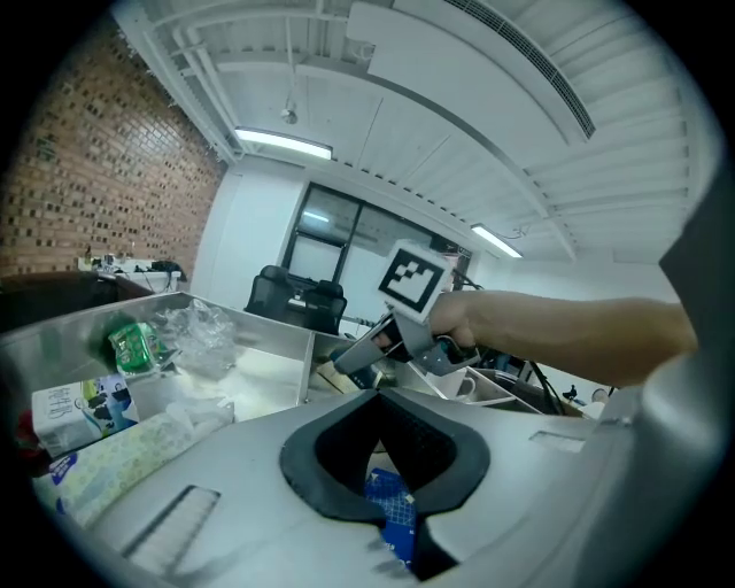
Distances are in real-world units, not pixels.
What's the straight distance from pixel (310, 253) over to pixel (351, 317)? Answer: Close to 1.3 m.
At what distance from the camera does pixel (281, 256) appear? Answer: That's 2.5 m.
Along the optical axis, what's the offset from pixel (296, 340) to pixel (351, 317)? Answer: Approximately 2.7 m.
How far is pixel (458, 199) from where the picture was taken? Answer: 2.2 m.
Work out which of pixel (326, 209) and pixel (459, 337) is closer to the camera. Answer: Pixel (459, 337) is the nearer one.
